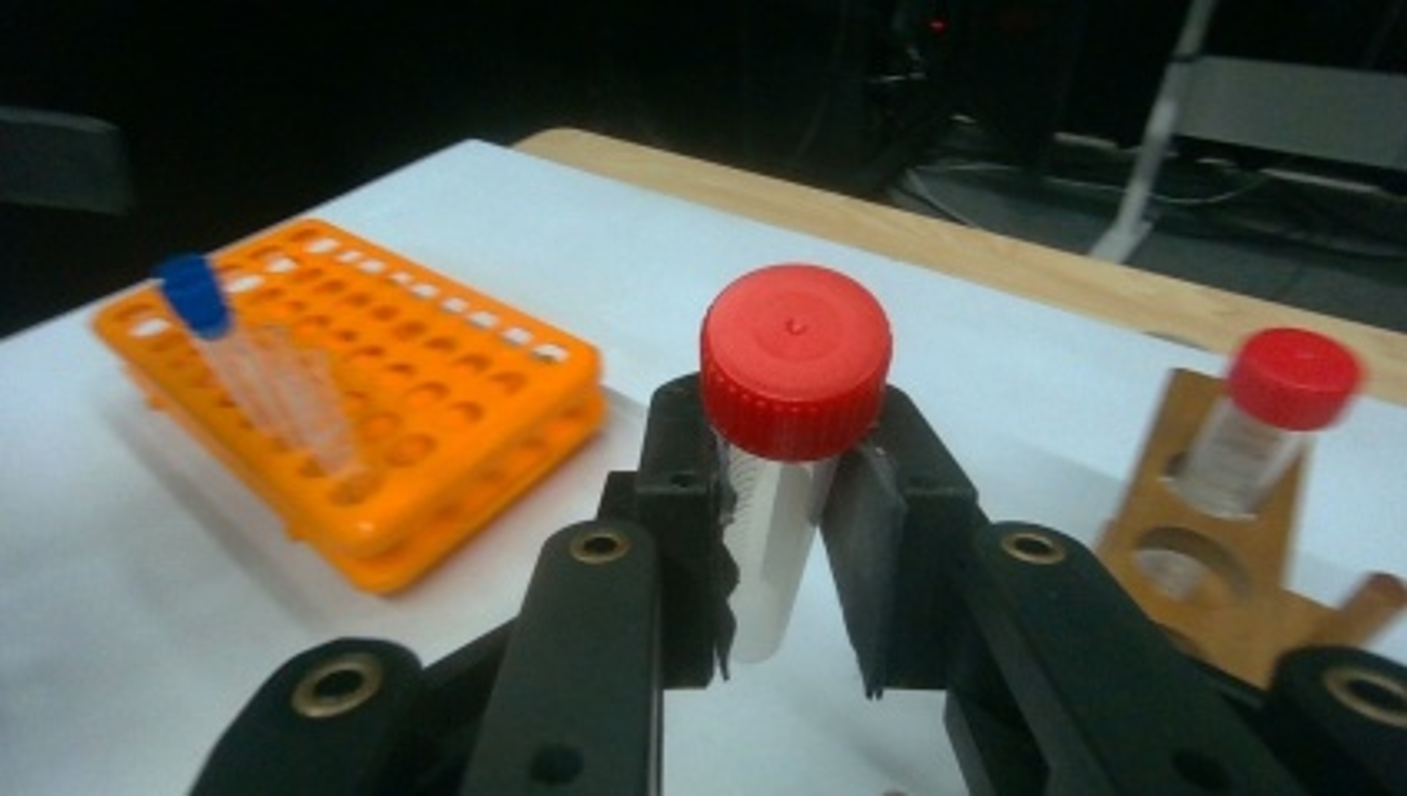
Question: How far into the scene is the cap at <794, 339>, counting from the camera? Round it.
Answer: The cap at <794, 339> sits about 7 cm away.

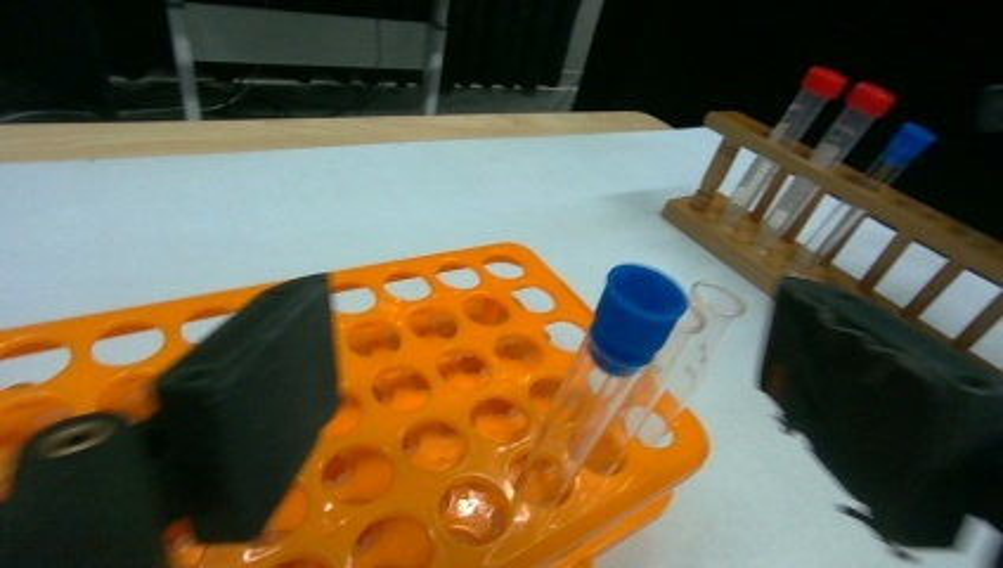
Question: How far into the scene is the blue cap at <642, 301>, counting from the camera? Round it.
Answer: The blue cap at <642, 301> sits about 10 cm away.

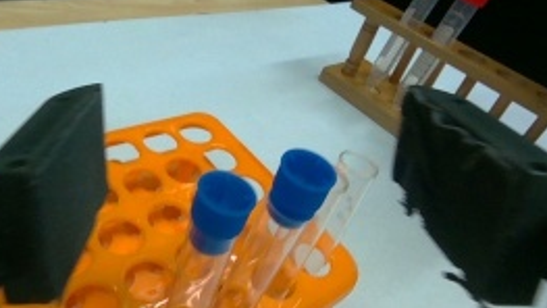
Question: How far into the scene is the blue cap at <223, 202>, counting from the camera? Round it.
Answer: The blue cap at <223, 202> sits about 12 cm away.

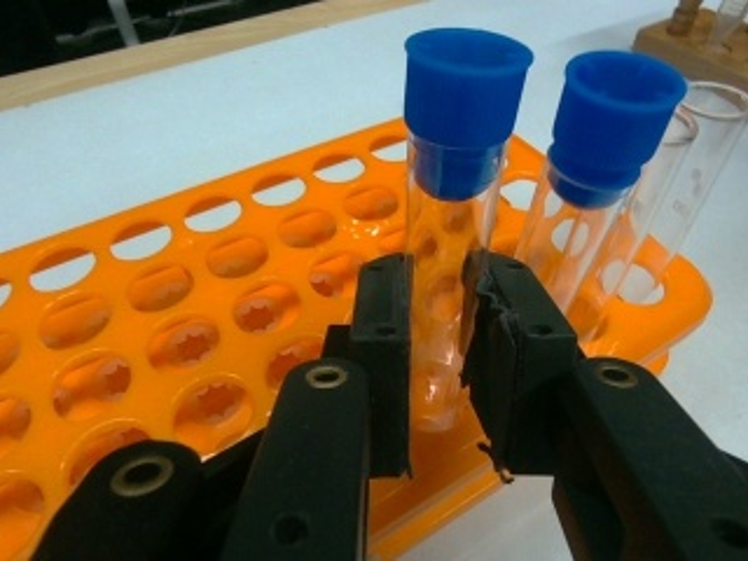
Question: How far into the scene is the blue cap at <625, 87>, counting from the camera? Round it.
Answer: The blue cap at <625, 87> sits about 6 cm away.

